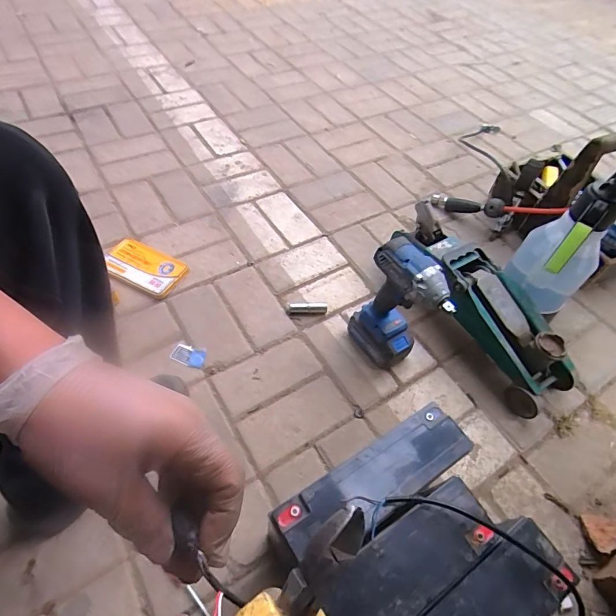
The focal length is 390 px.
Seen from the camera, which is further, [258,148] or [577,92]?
[577,92]

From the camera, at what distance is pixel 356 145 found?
1155 mm

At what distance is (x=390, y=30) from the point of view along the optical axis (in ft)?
5.517

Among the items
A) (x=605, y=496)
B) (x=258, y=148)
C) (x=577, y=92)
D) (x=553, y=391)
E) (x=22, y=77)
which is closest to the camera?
(x=605, y=496)

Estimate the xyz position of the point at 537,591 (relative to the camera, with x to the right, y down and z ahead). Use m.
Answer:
(0.238, 0.293, 0.403)

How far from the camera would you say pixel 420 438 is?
1.585ft

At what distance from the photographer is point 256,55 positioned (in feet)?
4.877

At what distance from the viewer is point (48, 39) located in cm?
144.9

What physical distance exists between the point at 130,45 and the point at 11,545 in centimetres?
162.5

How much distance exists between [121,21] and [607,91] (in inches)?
77.14

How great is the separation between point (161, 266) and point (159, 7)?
4.979ft

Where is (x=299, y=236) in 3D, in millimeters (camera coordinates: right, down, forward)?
(-21, -170, 920)

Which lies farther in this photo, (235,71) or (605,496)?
(235,71)

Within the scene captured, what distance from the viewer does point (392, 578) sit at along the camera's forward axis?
39.6 centimetres

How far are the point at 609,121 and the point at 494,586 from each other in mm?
1661

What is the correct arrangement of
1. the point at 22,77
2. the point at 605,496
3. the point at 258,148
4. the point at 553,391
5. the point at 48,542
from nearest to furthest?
the point at 48,542 → the point at 605,496 → the point at 553,391 → the point at 258,148 → the point at 22,77

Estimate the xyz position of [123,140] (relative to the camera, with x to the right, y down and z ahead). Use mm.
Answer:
(-520, -473, 1102)

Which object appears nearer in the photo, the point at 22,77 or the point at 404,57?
the point at 22,77

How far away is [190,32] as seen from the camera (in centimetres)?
154.6

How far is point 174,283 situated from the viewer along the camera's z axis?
31.49 inches

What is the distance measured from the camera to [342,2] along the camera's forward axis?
194.0 cm

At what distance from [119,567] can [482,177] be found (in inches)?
46.61

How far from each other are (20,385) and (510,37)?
2.278 meters
